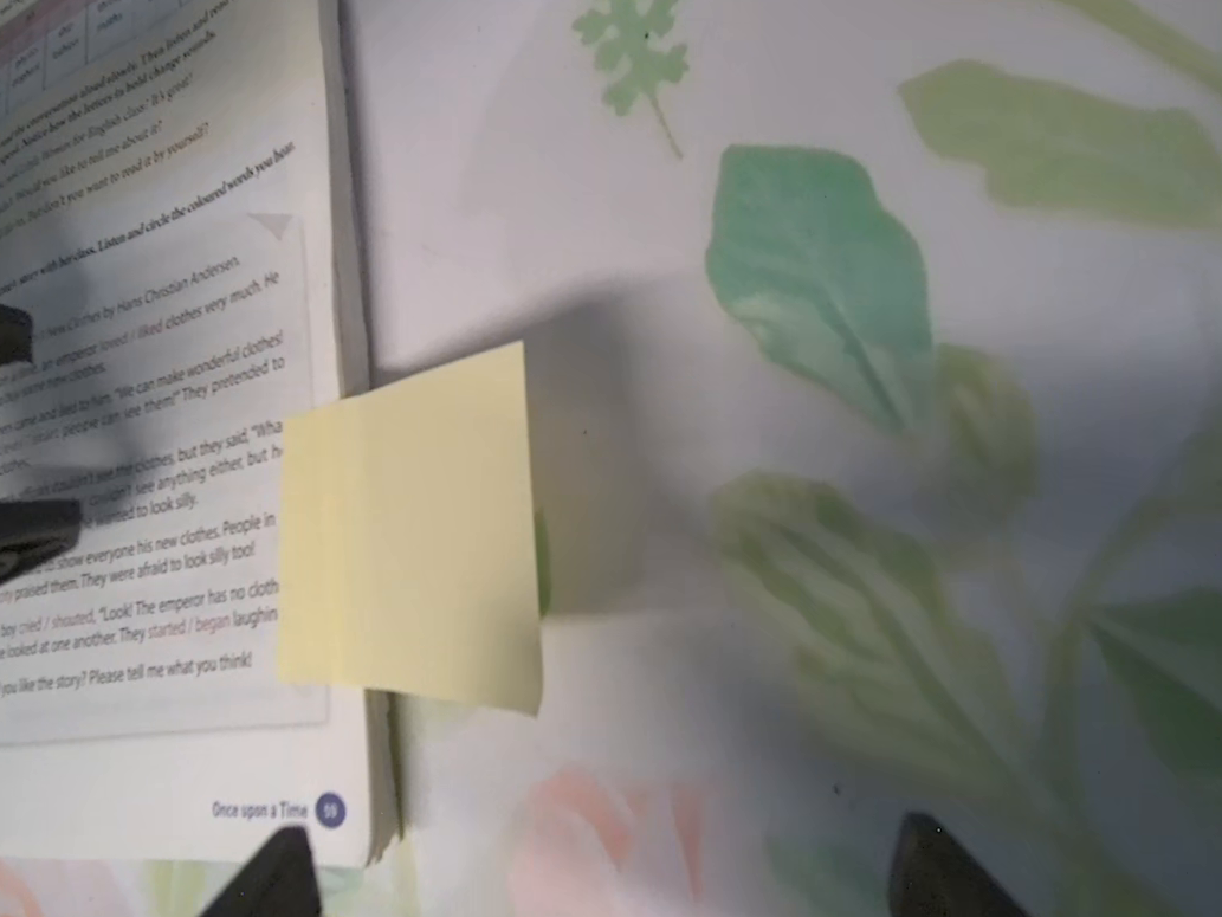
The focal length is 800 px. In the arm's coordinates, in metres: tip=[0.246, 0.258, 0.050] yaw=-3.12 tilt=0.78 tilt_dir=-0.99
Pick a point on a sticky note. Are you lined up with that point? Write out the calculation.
Sticky note: at (412, 535)
Where the gripper would land if lowered straight down: (693, 765)
Offset right in the image ≈ -0.043 m
Offset up in the image ≈ 0.034 m
Image right, in the arm's axes = (cos(yaw), sin(yaw)) = (cos(-3.12), sin(-3.12)) = (-1.000, -0.022)
Image up, in the arm's axes = (-sin(yaw), cos(yaw)) = (0.022, -1.000)
Move = offset right × image right + offset up × image up = -0.043 × (-1.000, -0.022) + 0.034 × (0.022, -1.000) = (0.044, -0.033) m
New position = tip + move = (0.246, 0.258) + (0.044, -0.033) = (0.290, 0.225) m
Distance to move = √(0.044² + (-0.033)²) = 0.055 m
Lined up (within 0.02 m)? 0.055 ≥ 0.02, so no
